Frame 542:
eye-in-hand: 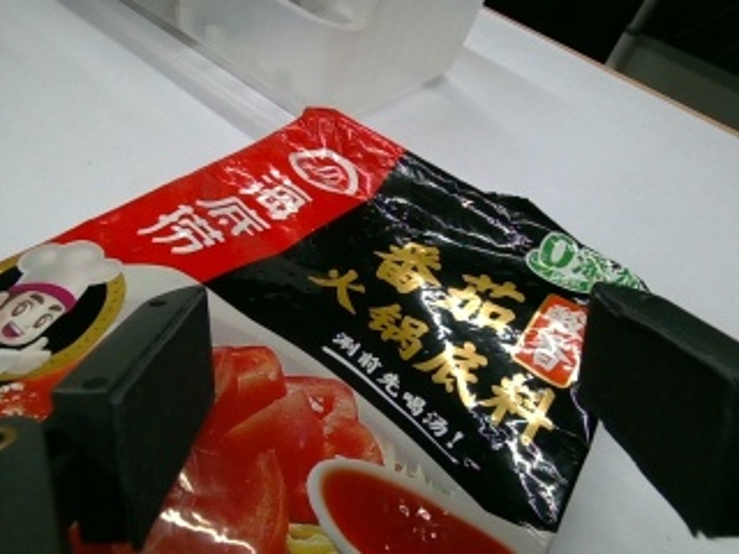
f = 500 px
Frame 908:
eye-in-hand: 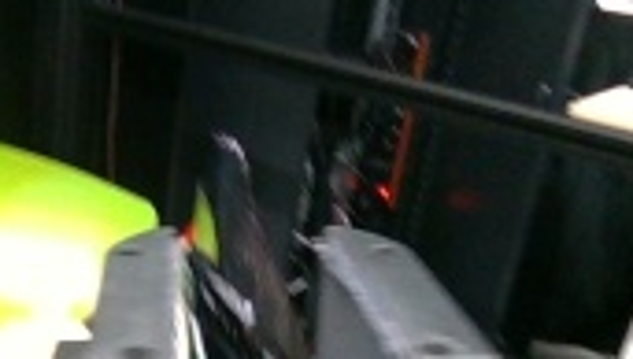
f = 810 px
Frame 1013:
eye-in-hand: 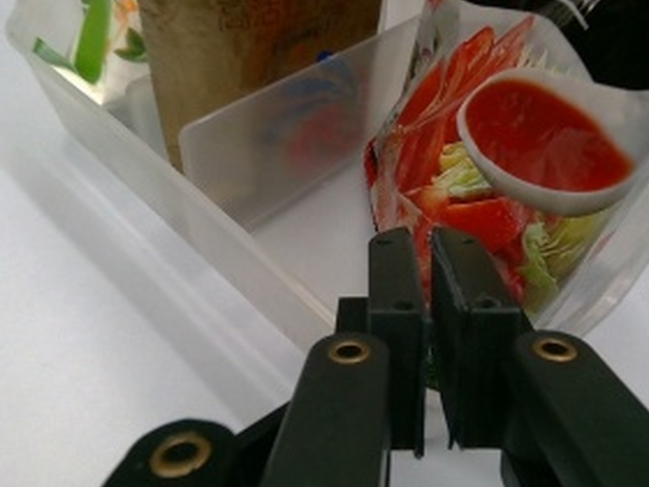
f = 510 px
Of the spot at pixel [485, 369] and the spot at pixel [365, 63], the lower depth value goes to the spot at pixel [485, 369].
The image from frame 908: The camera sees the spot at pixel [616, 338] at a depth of 199 centimetres.
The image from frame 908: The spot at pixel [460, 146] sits 184 centimetres from the camera.
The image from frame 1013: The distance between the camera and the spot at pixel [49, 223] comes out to 21 centimetres.
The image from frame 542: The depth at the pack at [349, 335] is 13 centimetres.
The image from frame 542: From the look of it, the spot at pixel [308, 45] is 22 centimetres from the camera.
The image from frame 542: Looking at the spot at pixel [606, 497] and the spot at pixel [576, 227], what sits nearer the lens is the spot at pixel [606, 497].
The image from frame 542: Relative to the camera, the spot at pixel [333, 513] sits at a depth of 10 centimetres.
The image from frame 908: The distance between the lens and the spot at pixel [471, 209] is 176 centimetres.
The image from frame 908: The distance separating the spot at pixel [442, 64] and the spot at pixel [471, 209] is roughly 38 centimetres.
